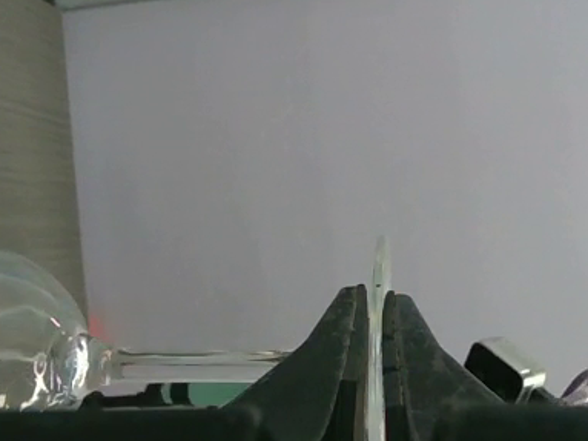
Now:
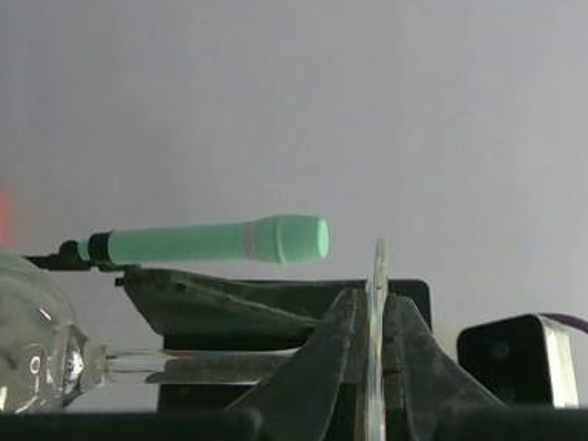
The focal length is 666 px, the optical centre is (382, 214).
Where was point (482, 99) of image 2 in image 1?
[550, 184]
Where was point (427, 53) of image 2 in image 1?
[489, 143]
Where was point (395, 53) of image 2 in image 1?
[456, 147]
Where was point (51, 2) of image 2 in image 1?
[124, 134]
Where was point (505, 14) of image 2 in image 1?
[566, 95]
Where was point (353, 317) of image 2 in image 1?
on the gripper
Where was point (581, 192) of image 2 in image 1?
out of view
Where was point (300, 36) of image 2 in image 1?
[360, 140]
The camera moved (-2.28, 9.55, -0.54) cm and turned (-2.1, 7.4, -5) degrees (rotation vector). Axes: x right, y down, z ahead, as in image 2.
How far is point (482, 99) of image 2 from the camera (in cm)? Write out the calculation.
Match in image 1: (550, 184)
Lens distortion: small
With the camera's turn undone = (550, 184) rotated by (2.1, -7.4, 5) degrees = (464, 171)
Parallax in y = 171 - 99 = 72 px
Pixels from centre = 171 - 214 = -43 px
Depth = (focal length * move down - pixels from centre * move ahead) / parallax = (666 * 9.55 - (-43) * (-0.54)) / 72 = (6360.3 - 23.22) / 72 = 6337.08 / 72 = 88.0 cm
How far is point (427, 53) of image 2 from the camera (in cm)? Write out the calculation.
Match in image 1: (489, 143)
Lens distortion: small
With the camera's turn undone = (489, 143) rotated by (2.1, -7.4, 5) degrees = (409, 125)
Parallax in y = 125 - 53 = 72 px
Pixels from centre = 125 - 214 = -89 px
Depth = (focal length * move down - pixels from centre * move ahead) / parallax = (666 * 9.55 - (-89) * (-0.54)) / 72 = (6360.3 - 48.06) / 72 = 6312.24 / 72 = 87.7 cm
